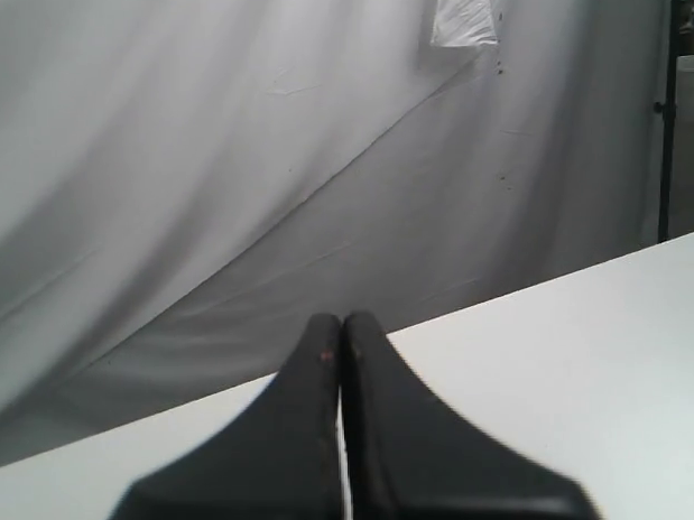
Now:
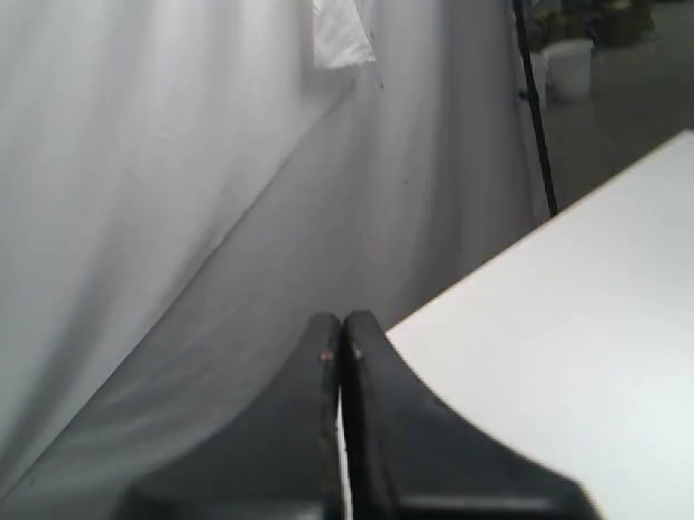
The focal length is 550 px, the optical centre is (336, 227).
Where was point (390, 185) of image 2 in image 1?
[486, 175]
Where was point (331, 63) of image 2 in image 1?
[448, 42]
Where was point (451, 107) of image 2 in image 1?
[572, 106]
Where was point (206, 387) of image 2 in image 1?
[270, 323]
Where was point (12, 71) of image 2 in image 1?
[153, 12]
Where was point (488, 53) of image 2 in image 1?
[628, 55]
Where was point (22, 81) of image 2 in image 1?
[160, 22]
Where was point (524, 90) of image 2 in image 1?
[661, 101]
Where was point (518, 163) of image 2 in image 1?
[637, 177]
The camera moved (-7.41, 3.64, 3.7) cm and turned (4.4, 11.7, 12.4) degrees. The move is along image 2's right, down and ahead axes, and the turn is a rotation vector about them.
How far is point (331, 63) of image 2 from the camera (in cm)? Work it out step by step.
In image 1: (448, 42)
Lens distortion: small
With the camera's turn undone = (448, 42) rotated by (-4.4, -11.7, -12.4) degrees = (298, 83)
Disparity in x = 298 - 331 = -33 px
Pixels from centre = 298 - 336 = -38 px
Depth = (focal length * move right - pixels from centre * move ahead) / disparity = (550 * (-7.41) - (-38) * 3.7) / (-33) = (-4075.5 - (-140.6)) / (-33) = -3934.9 / (-33) = 119.2 cm
